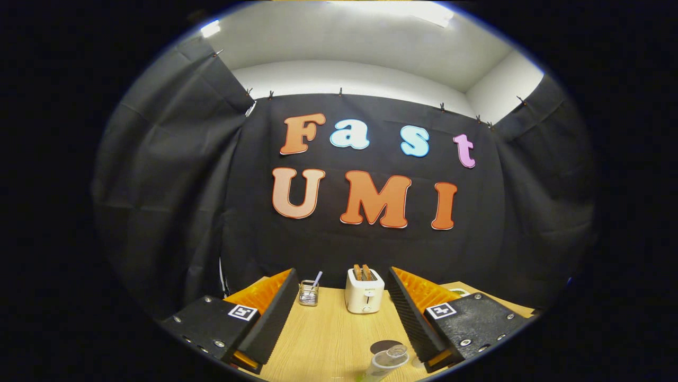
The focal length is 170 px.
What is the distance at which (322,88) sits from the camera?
3.549 ft

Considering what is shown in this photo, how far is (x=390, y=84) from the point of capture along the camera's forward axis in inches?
46.22

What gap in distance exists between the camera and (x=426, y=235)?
2.686ft

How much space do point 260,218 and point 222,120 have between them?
2.338 feet

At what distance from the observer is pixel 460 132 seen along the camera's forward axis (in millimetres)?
944

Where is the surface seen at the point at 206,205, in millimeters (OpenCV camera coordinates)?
(-724, 43, 706)

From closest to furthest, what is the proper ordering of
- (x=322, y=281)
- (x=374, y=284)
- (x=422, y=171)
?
(x=374, y=284)
(x=322, y=281)
(x=422, y=171)

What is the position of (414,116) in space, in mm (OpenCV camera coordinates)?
(462, -609, 959)

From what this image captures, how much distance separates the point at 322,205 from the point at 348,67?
4.963 feet

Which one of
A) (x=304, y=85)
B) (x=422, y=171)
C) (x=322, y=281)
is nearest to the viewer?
(x=322, y=281)

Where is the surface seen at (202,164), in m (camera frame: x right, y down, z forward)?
(-0.723, -0.197, 0.648)

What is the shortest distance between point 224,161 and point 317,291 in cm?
91.8

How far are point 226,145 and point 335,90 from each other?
2.922 feet

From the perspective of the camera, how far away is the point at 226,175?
83.9 centimetres

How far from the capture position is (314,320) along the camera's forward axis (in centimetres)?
41.1

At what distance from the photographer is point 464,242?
81.0cm

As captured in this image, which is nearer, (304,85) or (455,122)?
(455,122)

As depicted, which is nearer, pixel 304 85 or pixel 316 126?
pixel 316 126

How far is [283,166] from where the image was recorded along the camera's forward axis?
35.10 inches

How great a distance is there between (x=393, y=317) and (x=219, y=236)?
96.0 centimetres

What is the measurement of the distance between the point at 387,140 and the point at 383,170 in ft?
0.691

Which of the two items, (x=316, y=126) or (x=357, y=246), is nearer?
(x=357, y=246)

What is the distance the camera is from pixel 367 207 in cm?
84.1
